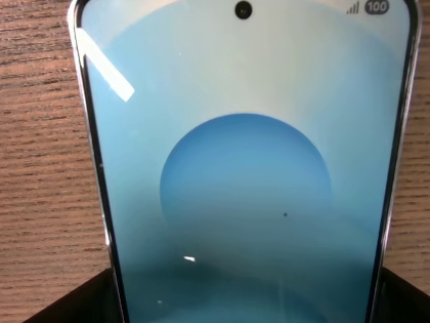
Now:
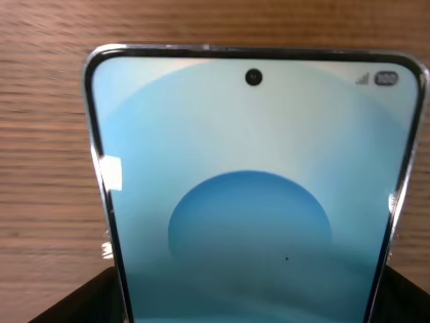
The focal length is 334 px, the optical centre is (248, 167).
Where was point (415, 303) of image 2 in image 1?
on the gripper
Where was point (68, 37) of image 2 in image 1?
[67, 240]
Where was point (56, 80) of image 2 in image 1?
[62, 273]
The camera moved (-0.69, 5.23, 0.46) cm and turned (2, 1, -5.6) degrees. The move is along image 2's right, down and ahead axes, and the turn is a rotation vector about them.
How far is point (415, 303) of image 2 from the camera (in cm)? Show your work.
In image 1: it moves with the camera, so can't triangulate
Depth ≈ 7.1 cm
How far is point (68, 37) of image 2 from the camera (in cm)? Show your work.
In image 1: (67, 240)
Lens distortion: small
Without the rotation = (67, 240) rotated by (-2, -1, 5.6) degrees = (51, 234)
Parallax in y = 234 - 37 = 197 px
Pixels from centre = 234 - 167 = 67 px
Depth = (focal length × move down - pixels from centre × move ahead) / parallax = (334 × 5.23 - 67 × 0.46) / 197 = (1746.82 - 30.82) / 197 = 1716 / 197 = 8.7 cm
